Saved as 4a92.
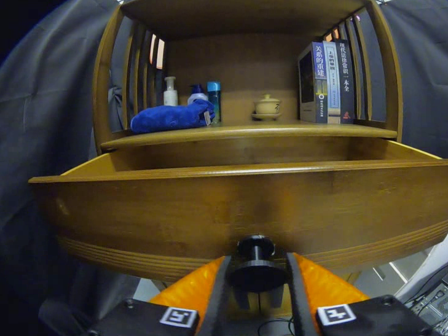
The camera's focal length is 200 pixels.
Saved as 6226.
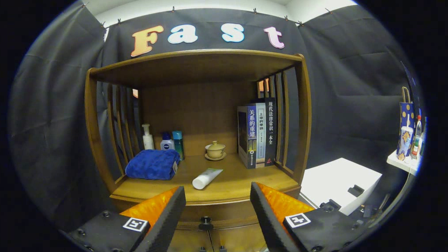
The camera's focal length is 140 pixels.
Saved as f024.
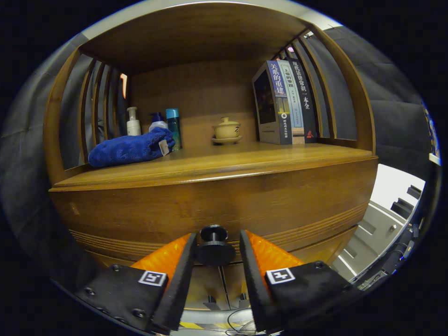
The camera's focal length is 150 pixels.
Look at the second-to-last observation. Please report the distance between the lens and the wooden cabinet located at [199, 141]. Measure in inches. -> 29.5
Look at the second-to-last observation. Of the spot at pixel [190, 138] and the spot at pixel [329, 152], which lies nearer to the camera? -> spot at pixel [190, 138]
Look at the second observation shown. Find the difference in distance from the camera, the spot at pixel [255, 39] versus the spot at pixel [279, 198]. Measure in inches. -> 44.6
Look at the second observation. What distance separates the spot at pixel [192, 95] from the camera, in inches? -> 28.1
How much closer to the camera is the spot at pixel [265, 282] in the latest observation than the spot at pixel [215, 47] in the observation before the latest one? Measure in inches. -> 45.4
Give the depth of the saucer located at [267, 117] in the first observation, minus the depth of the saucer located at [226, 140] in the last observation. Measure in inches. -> 5.5
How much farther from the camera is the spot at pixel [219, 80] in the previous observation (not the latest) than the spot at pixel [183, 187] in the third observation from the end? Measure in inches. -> 21.5
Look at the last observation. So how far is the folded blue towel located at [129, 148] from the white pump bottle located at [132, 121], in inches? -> 11.2
